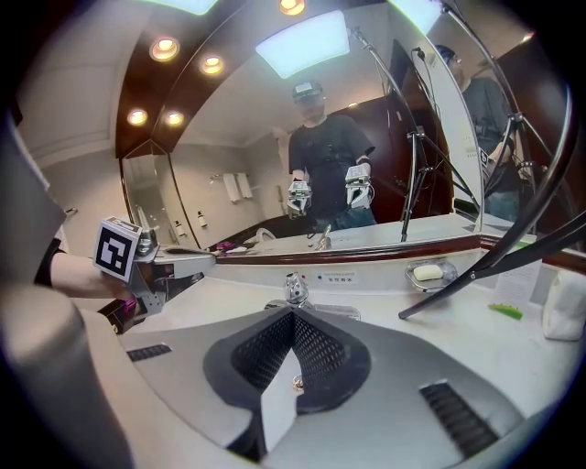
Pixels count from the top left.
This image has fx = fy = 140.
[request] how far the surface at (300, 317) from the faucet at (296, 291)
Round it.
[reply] 21 centimetres
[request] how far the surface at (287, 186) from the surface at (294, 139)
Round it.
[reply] 104 centimetres
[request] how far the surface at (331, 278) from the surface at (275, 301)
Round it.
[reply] 19 centimetres
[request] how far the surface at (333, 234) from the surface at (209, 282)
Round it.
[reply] 82 centimetres
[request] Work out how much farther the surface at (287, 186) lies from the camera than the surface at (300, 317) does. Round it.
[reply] 176 centimetres
